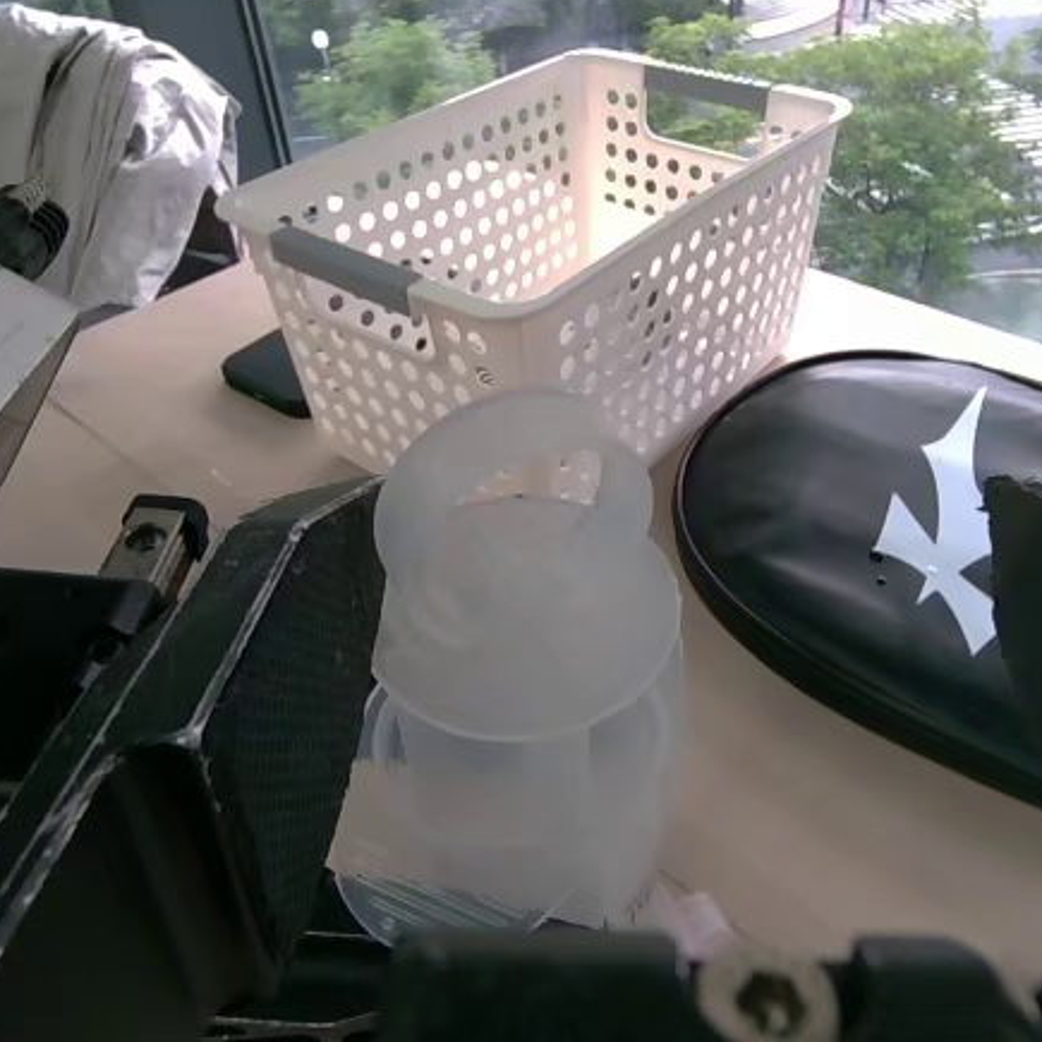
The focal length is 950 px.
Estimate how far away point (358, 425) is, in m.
0.395
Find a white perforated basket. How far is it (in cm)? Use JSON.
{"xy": [516, 238], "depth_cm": 49.0}
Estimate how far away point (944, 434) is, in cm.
41.4
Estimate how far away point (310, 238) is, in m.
0.341
